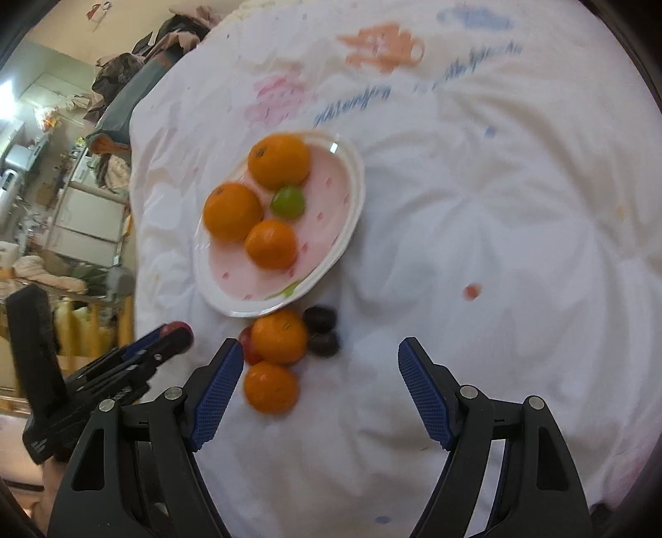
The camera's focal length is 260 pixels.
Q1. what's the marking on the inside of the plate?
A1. small red spots on pink

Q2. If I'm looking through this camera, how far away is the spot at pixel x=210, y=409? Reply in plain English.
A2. It's 7.5cm away.

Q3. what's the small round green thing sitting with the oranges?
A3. It looks like a green grape or a small lime, probably a toy or fake fruit.

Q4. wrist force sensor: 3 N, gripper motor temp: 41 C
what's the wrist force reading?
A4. 3 N

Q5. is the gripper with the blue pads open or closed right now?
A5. It's open, with a wide gap between the two blue pads.

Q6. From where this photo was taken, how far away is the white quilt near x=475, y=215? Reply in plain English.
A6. It's roughly 15.1cm from the lens.

